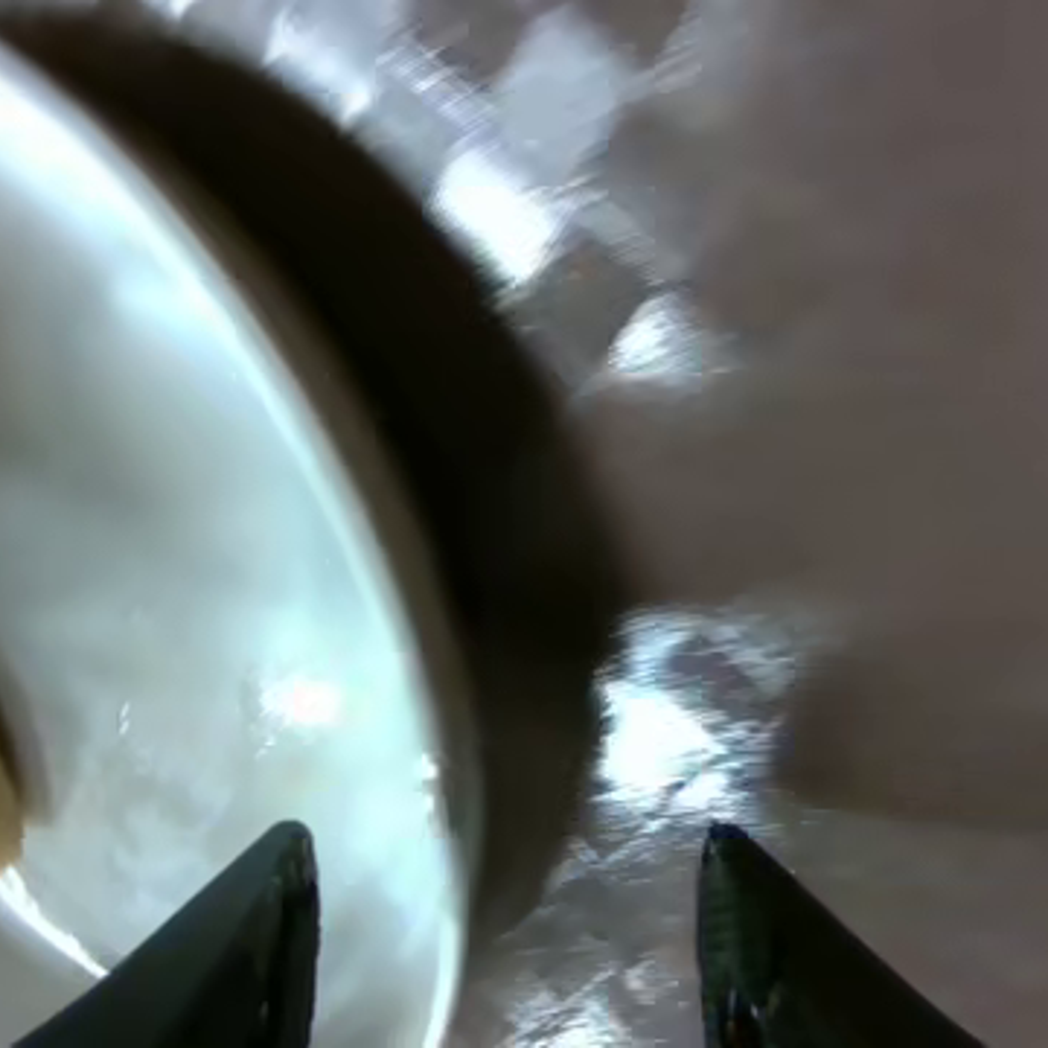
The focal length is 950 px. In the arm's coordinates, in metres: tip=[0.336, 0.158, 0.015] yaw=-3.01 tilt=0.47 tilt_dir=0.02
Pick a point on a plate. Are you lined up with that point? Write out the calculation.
Plate: pixel (176, 563)
Where the gripper would land: (594, 745)
Offset right in the picture ≈ -0.064 m
Offset up in the picture ≈ 0.012 m
Picture right, in the arm's axes = (cos(yaw), sin(yaw)) = (cos(-3.01), sin(-3.01)) = (-0.991, -0.131)
Picture up, in the arm's axes = (-sin(yaw), cos(yaw)) = (0.131, -0.991)
Move = offset right × picture right + offset up × picture up = -0.064 × (-0.991, -0.131) + 0.012 × (0.131, -0.991) = (0.065, -0.004) m
Target = tip + move = (0.336, 0.158) + (0.065, -0.004) = (0.401, 0.154) m
Length of the move = √(0.065² + (-0.004)²) = 0.065 m
Lined up (within 0.02 m)? 0.065 ≥ 0.02, so no
